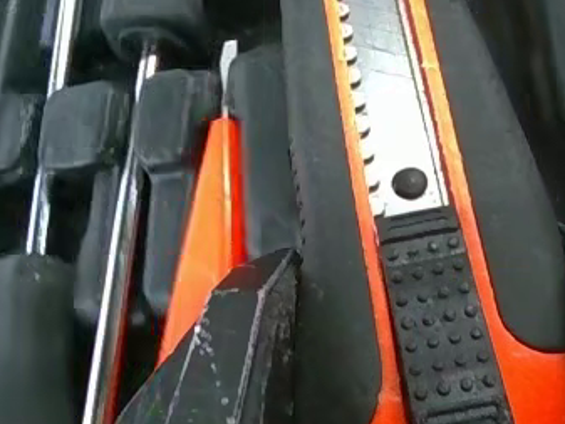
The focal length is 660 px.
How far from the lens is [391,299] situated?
85mm

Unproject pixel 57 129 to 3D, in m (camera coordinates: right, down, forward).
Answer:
(-0.038, -0.014, 0.118)

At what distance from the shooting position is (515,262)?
0.085 meters

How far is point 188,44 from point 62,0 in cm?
3.4

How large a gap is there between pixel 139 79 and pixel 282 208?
0.112 feet

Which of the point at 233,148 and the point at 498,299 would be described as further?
the point at 233,148

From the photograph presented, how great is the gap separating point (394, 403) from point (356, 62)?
0.053 metres

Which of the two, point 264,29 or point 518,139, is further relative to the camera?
point 264,29

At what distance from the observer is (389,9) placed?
0.353 feet

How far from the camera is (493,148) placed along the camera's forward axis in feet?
0.307

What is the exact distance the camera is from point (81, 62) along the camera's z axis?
5.17 inches

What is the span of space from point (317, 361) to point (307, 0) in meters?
0.061

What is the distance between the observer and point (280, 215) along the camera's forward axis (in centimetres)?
10.5

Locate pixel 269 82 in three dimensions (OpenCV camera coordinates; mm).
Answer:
(-2, -22, 116)

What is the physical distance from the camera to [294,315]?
8.7 cm

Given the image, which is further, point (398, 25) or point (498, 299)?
point (398, 25)

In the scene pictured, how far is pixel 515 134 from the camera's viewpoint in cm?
9.4

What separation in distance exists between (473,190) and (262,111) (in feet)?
0.132

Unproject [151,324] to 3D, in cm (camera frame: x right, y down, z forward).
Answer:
(-1.9, 1.7, 10.3)

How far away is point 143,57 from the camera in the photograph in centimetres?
11.9

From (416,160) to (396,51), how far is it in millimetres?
20
